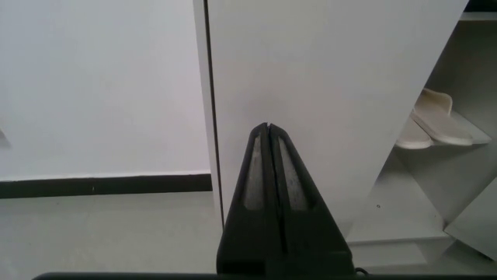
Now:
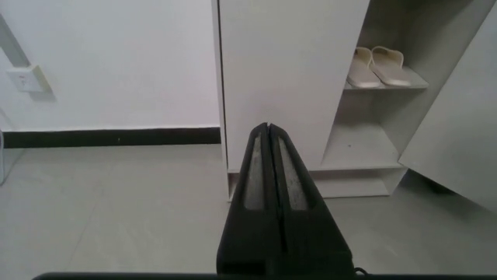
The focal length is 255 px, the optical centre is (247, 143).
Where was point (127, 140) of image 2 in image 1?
[103, 189]
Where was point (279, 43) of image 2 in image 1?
[298, 105]
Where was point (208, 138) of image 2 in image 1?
[200, 185]
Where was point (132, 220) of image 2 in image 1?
out of view
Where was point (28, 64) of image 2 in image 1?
out of view
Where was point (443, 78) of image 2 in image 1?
out of view
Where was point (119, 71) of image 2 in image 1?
[88, 112]
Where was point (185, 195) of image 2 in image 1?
[171, 268]
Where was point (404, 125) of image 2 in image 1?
[452, 185]
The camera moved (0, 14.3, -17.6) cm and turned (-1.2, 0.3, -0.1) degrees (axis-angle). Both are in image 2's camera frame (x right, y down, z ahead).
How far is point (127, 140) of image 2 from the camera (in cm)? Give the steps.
In image 1: (103, 189)
Lens distortion: small
Corrected for the turn = (103, 189) rotated by (1.2, -0.3, 0.1) degrees = (102, 183)
Shift in y = 183 - 140 = 43 px
Pixels from centre = 183 - 143 = 40 px
Depth = (focal length * move down - pixels from centre * move ahead) / shift = (255 * 14.3 - 40 * (-17.6)) / 43 = (3646.5 - (-704)) / 43 = 4350.5 / 43 = 101.2 cm
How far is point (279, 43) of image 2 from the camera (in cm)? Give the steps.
In image 1: (298, 105)
Lens distortion: small
Corrected for the turn = (298, 105) rotated by (1.2, -0.3, 0.1) degrees = (297, 100)
Shift in y = 100 - 43 = 57 px
Pixels from centre = 100 - 143 = -43 px
Depth = (focal length * move down - pixels from centre * move ahead) / shift = (255 * 14.3 - (-43) * (-17.6)) / 57 = (3646.5 - 756.8) / 57 = 2889.7 / 57 = 50.7 cm
